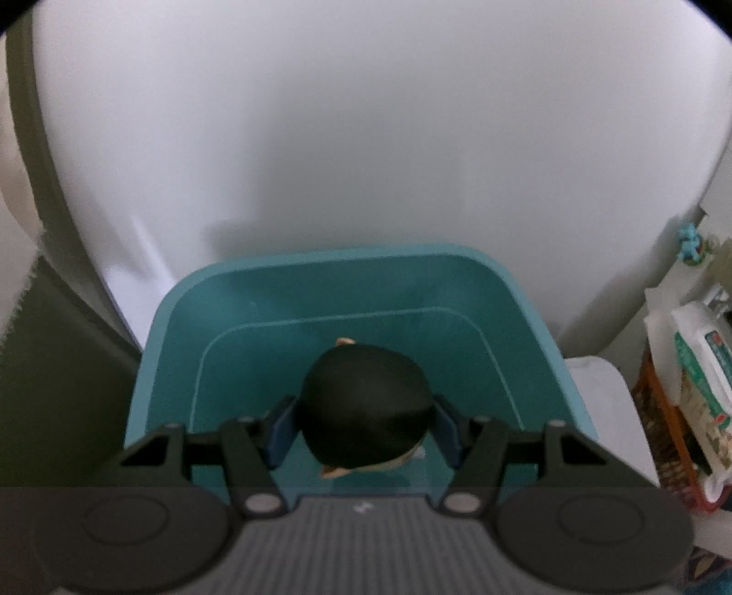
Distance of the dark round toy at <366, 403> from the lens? 11.6 cm.
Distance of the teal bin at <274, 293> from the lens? 23.0 cm.
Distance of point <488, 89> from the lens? 19.4 cm.
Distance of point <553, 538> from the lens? 4.5 cm.
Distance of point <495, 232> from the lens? 30.3 cm.
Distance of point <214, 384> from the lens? 21.5 cm.
